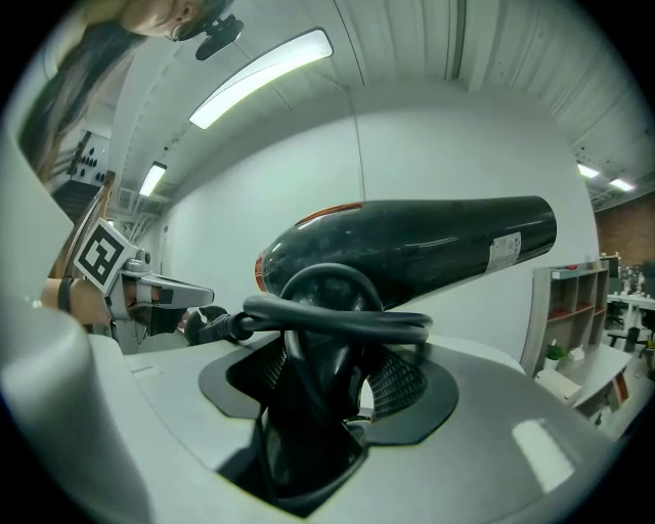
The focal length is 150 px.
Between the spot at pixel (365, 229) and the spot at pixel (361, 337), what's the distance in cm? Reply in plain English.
Best guess: 6.4 cm.
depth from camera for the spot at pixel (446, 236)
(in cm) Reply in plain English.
8.8 cm from the camera.
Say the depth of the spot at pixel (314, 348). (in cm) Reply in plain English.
Depth: 9.3 cm.
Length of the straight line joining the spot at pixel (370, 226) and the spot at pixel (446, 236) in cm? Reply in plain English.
approx 5.3 cm
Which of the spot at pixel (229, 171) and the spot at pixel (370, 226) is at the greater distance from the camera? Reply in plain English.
That's the spot at pixel (229, 171).
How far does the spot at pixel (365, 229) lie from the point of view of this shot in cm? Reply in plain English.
The camera is 9.6 cm from the spot at pixel (365, 229).
